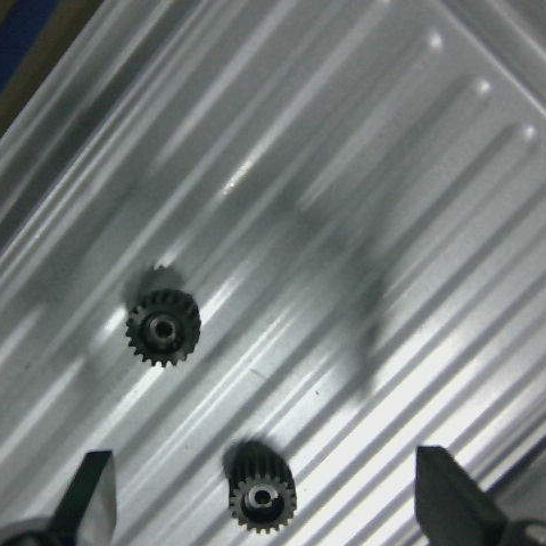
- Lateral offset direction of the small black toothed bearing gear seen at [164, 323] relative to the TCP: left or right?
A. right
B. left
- B.
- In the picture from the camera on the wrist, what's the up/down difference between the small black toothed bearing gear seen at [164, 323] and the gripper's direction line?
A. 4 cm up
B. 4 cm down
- A.
